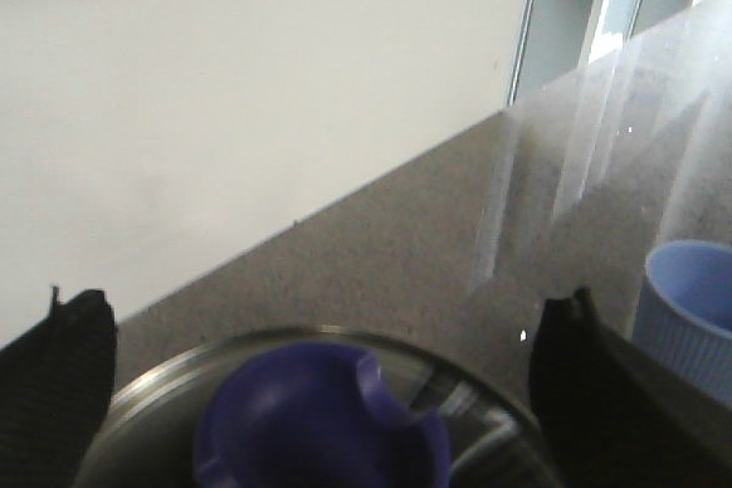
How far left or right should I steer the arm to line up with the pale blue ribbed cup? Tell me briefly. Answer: Roughly 19.4 cm to the right for the pale blue ribbed cup.
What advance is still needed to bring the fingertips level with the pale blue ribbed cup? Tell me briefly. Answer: Close to 18.7 cm.
